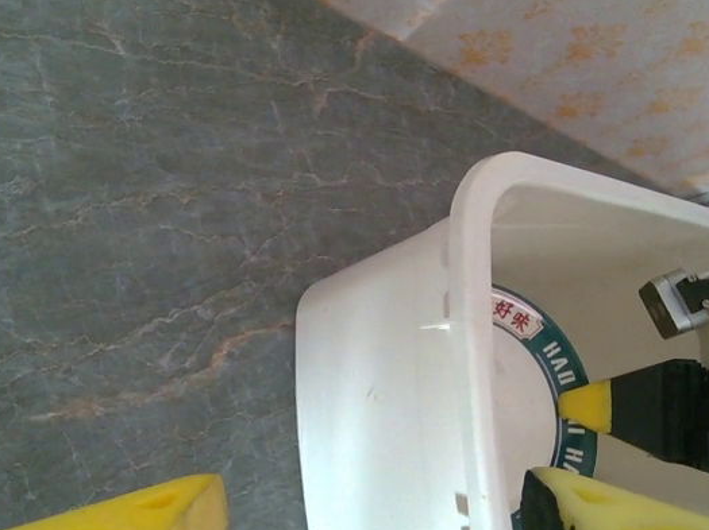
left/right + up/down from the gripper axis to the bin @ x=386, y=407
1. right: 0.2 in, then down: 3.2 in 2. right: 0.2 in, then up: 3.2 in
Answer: 1. right: 0.2 in, then down: 3.2 in
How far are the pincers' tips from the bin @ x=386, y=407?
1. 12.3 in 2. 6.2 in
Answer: 2. 6.2 in
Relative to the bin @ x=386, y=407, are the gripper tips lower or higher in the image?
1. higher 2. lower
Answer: 2. lower
